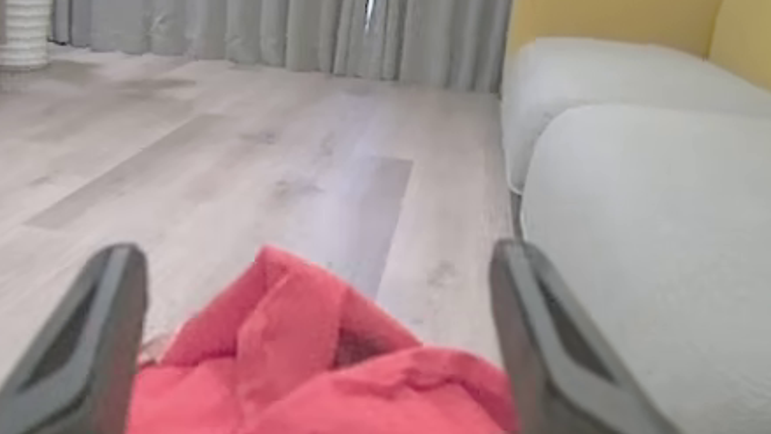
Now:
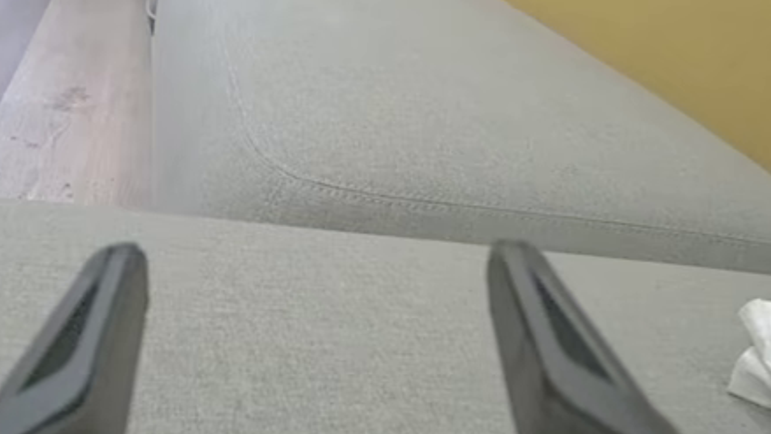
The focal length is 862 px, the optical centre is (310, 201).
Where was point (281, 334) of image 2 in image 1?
out of view
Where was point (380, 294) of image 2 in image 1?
out of view
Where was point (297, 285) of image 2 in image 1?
out of view
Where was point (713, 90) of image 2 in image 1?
out of view
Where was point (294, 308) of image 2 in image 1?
out of view
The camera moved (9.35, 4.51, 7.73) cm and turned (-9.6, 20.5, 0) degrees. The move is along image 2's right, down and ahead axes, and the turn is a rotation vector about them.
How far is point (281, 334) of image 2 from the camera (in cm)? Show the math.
Match in image 1: out of view, so can't triangulate
Depth ≈ 32.6 cm
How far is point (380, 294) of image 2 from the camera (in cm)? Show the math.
Match in image 1: out of view, so can't triangulate
Depth ≈ 37.4 cm
